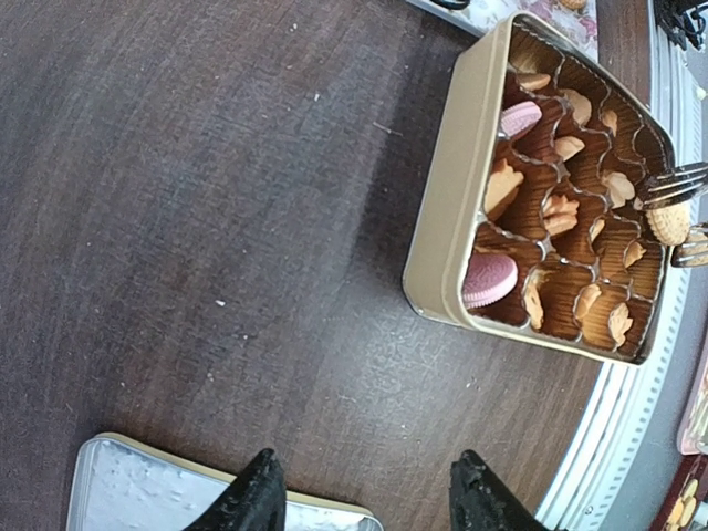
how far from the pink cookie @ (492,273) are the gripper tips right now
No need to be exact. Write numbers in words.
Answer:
one hundred nineteen millimetres
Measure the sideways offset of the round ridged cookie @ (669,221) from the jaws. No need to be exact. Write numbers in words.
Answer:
one hundred ninety-four millimetres to the right
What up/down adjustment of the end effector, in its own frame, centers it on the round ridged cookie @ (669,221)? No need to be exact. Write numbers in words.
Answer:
forty-four millimetres up
